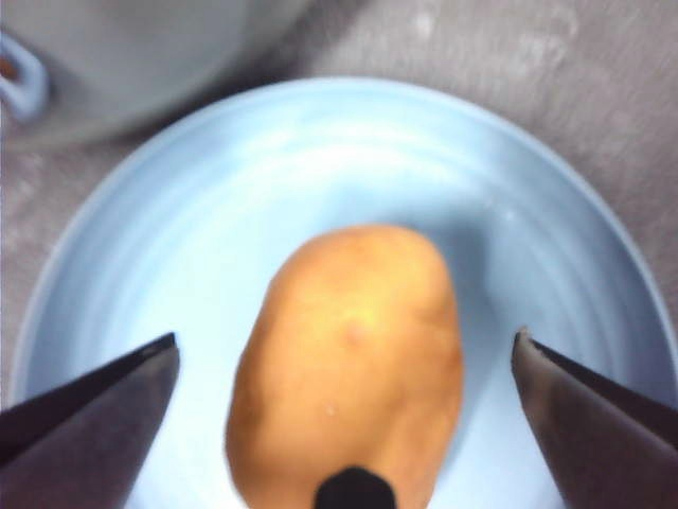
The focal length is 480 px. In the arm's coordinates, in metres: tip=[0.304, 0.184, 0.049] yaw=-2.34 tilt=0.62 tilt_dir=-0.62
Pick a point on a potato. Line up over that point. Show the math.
Potato: at (355, 351)
Spot straight below the gripper: (347, 345)
Error right in the picture ≈ 0.004 m
Error up in the picture ≈ -0.002 m
Picture right, in the arm's axes = (cos(yaw), sin(yaw)) = (cos(-2.34), sin(-2.34)) = (-0.696, -0.718)
Picture up, in the arm's axes = (-sin(yaw), cos(yaw)) = (0.718, -0.696)
Move = error right · picture right + error up · picture up = 0.004 · (-0.696, -0.718) + (-0.002) · (0.718, -0.696) = (-0.004, -0.001) m
Target = tip + move = (0.304, 0.184) + (-0.004, -0.001) = (0.300, 0.183) m
Length of the move = √((-0.004)² + (-0.001)²) = 0.004 m
Lined up before the move (within 0.02 m)? 0.004 < 0.02, so yes
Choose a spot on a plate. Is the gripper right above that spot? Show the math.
Plate: at (319, 159)
Spot straight below the gripper: (347, 345)
Error right in the picture ≈ -0.013 m
Error up in the picture ≈ 0.067 m
Picture right, in the arm's axes = (cos(yaw), sin(yaw)) = (cos(-2.34), sin(-2.34)) = (-0.696, -0.718)
Picture up, in the arm's axes = (-sin(yaw), cos(yaw)) = (0.718, -0.696)
Move = error right · picture right + error up · picture up = -0.013 · (-0.696, -0.718) + 0.067 · (0.718, -0.696) = (0.057, -0.037) m
Target = tip + move = (0.304, 0.184) + (0.057, -0.037) = (0.361, 0.147) m
Length of the move = √(0.057² + (-0.037)²) = 0.068 m
Lined up (within 0.02 m)? 0.068 ≥ 0.02, so no
